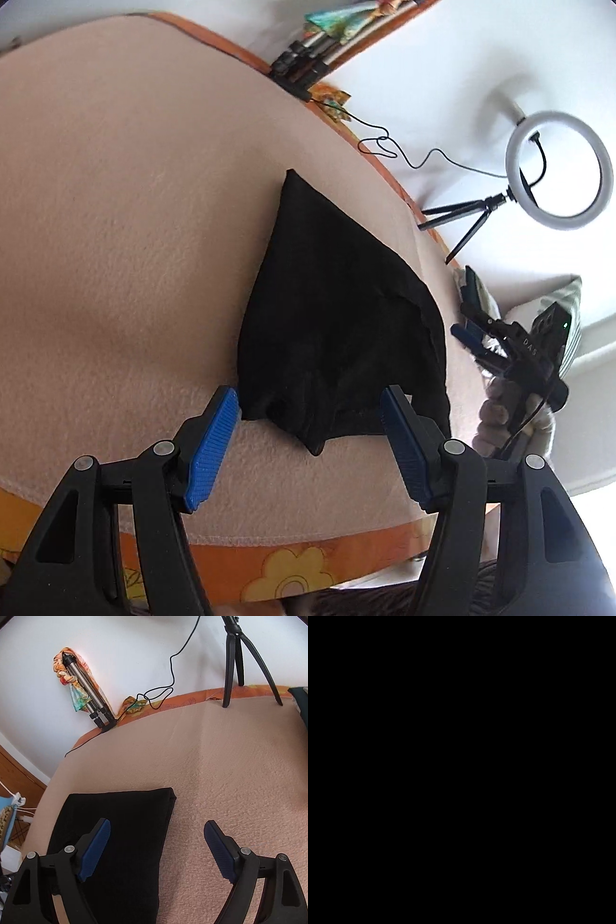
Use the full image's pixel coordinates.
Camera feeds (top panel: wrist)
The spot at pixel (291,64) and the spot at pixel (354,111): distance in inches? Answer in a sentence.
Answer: They're about 6.6 inches apart.
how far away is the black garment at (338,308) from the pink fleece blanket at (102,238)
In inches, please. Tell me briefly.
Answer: 6.5 inches or so.
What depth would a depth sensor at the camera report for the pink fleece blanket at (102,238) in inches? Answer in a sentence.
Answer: Its depth is about 4.8 inches.
